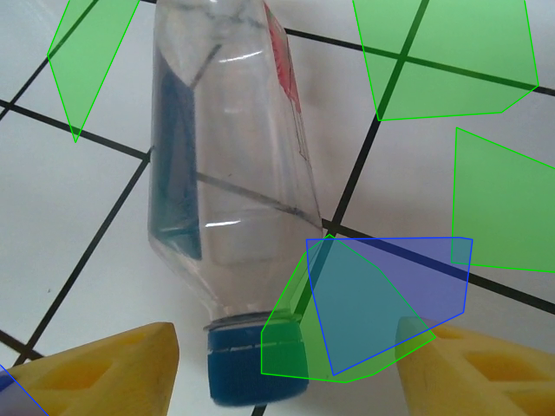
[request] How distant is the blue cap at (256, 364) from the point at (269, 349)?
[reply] around 0.5 cm
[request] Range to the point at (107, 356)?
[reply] around 7.1 cm
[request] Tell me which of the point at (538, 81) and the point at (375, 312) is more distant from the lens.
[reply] the point at (538, 81)
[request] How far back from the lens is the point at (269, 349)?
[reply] around 9.2 cm
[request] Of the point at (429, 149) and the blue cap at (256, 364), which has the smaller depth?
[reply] the blue cap at (256, 364)
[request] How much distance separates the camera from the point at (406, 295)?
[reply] around 13.5 cm
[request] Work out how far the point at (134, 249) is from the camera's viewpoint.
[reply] around 15.6 cm
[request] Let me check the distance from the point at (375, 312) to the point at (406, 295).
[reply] around 1.4 cm
